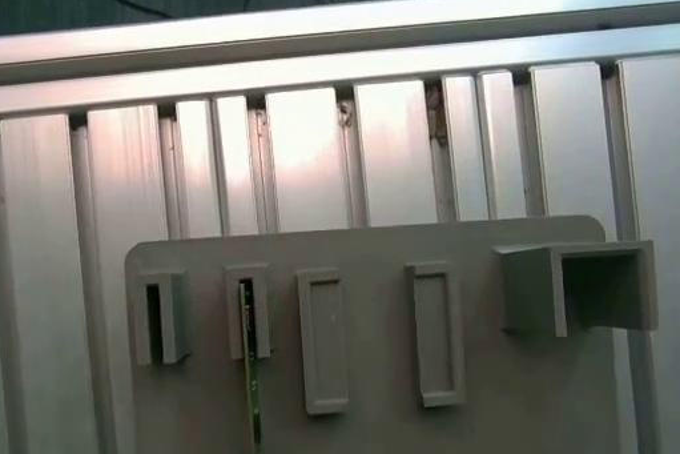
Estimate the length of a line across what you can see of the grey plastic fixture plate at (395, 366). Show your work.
Actual size ≈ 20.5 cm
Opposite edges: (137, 429), (616, 402)
Size in the image = √((616 − 137)² + (429 − 402)²) = 480 px
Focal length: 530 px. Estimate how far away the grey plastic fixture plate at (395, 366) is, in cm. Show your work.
Distance = focal length × actual size ÷ size in the image = 530 × 20.5 ÷ 480 = 22.6 cm
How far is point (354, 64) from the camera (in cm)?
23.4
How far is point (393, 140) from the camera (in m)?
0.234
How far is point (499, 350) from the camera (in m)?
0.224
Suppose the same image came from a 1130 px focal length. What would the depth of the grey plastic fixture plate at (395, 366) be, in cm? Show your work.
Distance = focal length × actual size ÷ size in the image = 1130 × 20.5 ÷ 480 = 48.3 cm
